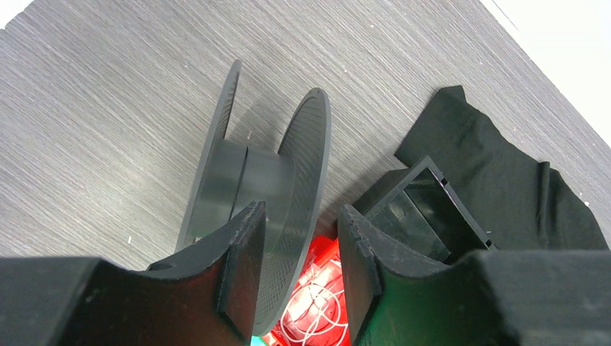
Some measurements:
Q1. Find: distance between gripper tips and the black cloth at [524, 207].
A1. The black cloth at [524, 207] sits 425 millimeters from the gripper's fingertips.

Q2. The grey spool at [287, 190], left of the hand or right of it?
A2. To grasp the grey spool at [287, 190], the jaws have to slide left.

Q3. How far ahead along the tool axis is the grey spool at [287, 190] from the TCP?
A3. Looking down the gripper's axis, the fingertips are behind the grey spool at [287, 190] by 56 millimeters.

